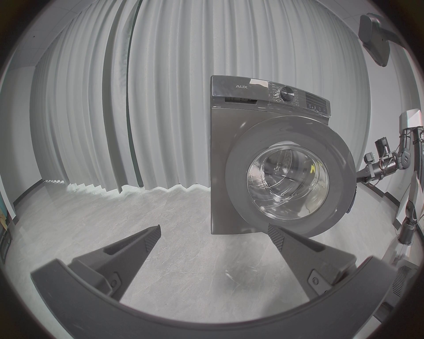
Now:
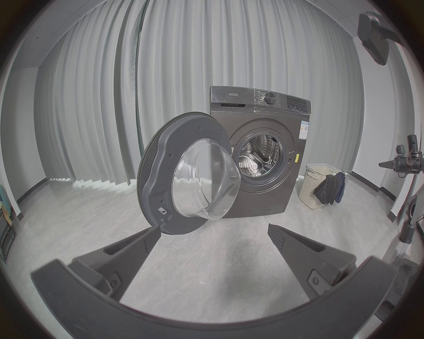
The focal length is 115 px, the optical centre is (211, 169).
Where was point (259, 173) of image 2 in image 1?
[268, 184]
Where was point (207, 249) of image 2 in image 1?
[206, 272]
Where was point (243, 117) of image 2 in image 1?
[254, 117]
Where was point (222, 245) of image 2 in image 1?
[223, 267]
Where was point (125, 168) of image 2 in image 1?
[115, 174]
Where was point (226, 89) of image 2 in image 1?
[232, 79]
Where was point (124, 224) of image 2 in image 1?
[114, 238]
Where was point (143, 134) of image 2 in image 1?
[135, 135]
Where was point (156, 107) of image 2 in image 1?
[149, 105]
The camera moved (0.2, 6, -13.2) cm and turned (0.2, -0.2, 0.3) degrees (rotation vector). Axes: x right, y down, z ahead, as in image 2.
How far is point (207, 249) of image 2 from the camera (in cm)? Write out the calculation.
Match in image 1: (206, 272)
Lens distortion: too large to triangulate
Depth ≈ 59.1 cm
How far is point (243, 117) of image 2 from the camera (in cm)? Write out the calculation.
Match in image 1: (254, 117)
Lens distortion: too large to triangulate
Depth ≈ 52.7 cm
